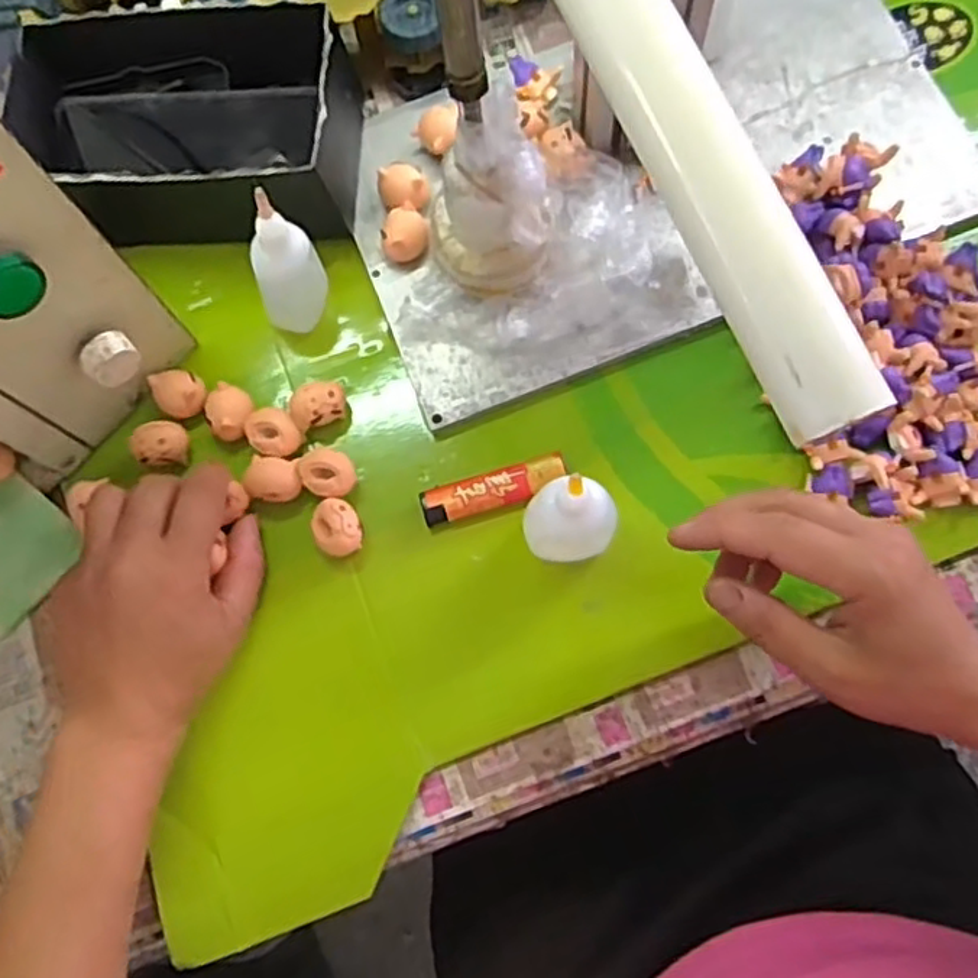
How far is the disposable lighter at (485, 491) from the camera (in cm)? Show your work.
Edge pixels: (423, 512), (567, 471)
Real size ≈ 8.1 cm
Apparent size = √((567 - 423)² + (512 - 471)²) = 150 px
Focal length ≈ 830 px
Depth = focal length · real size / apparent size = 830 · 8.1 / 150 = 44.8 cm
